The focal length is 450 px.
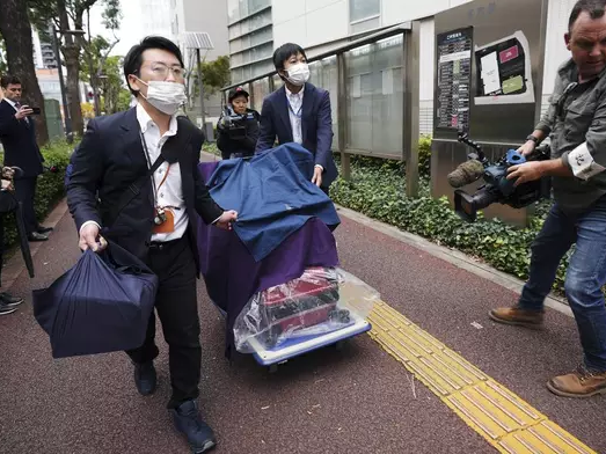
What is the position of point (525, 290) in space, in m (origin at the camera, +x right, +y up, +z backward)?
(1.56, -0.44, -3.20)

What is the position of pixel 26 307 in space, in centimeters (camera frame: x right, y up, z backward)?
(-253, -73, -404)

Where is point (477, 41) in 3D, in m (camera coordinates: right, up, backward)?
(1.99, 2.12, -5.16)

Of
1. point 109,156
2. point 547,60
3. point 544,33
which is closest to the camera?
point 109,156

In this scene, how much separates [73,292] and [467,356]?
2.36 m

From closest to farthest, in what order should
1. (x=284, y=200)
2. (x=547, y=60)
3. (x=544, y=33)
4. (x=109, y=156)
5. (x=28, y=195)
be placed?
1. (x=109, y=156)
2. (x=284, y=200)
3. (x=544, y=33)
4. (x=28, y=195)
5. (x=547, y=60)

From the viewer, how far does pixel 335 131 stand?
9.22 meters

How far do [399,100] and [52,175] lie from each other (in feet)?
21.1

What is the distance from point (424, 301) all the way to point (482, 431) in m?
1.57

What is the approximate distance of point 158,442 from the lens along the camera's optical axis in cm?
227

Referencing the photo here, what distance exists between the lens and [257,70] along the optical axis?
27.5 meters

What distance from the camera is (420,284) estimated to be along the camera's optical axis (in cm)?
412

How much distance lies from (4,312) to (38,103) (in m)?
7.79

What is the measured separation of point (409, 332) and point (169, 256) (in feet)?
6.15

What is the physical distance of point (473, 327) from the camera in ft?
10.8

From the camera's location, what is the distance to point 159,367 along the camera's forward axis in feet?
9.74

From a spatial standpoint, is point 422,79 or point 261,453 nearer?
point 261,453

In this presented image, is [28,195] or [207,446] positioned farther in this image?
[28,195]

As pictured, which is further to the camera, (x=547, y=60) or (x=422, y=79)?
(x=422, y=79)

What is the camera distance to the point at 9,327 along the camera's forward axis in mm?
3671

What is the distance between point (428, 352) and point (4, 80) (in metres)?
5.72

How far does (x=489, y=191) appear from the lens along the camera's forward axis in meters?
2.61

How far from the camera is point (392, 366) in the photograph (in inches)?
112
